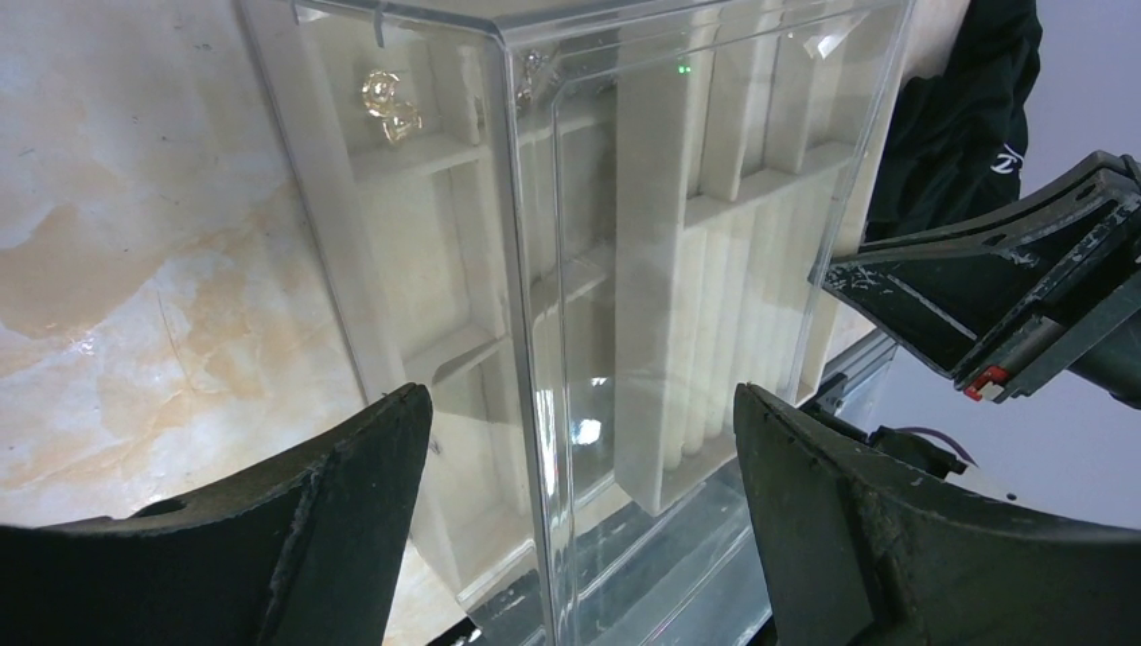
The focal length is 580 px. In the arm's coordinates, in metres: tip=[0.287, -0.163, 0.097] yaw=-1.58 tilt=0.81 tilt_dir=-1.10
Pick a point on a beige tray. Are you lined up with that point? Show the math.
Beige tray: pixel (444, 256)
Spot straight below the gripper: (410, 285)
Gap right in the image ≈ 0.015 m
Gap up in the image ≈ 0.006 m
Image right, in the arm's axes = (cos(yaw), sin(yaw)) = (cos(-1.58), sin(-1.58)) = (-0.009, -1.000)
Image up, in the arm's axes = (-sin(yaw), cos(yaw)) = (1.000, -0.009)
Move = gap right × image right + gap up × image up = 0.015 × (-0.009, -1.000) + 0.006 × (1.000, -0.009) = (0.006, -0.015) m
Goal = tip + move = (0.287, -0.163) + (0.006, -0.015) = (0.293, -0.178) m
Distance to move = √(0.006² + (-0.015)²) = 0.016 m
Lined up (within 0.02 m)? 0.016 < 0.02, so yes
